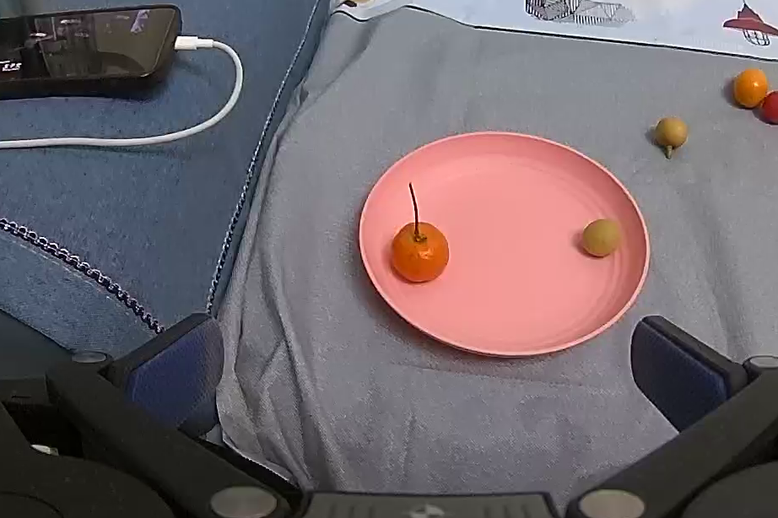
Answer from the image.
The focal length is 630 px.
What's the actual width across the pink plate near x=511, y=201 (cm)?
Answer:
The pink plate near x=511, y=201: about 19.9 cm.
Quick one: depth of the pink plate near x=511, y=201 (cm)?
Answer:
I'd estimate 46.8 cm.
